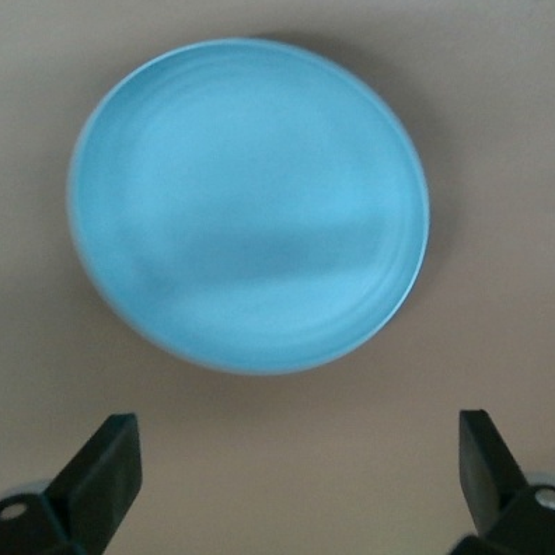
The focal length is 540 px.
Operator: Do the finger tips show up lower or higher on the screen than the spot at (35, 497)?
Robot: higher
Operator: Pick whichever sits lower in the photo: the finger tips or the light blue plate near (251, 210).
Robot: the finger tips
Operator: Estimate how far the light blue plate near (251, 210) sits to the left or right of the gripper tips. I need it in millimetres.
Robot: 39 millimetres to the left
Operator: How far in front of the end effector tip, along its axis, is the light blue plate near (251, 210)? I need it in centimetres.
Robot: 17.1 centimetres
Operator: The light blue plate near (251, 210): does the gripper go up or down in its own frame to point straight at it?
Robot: up
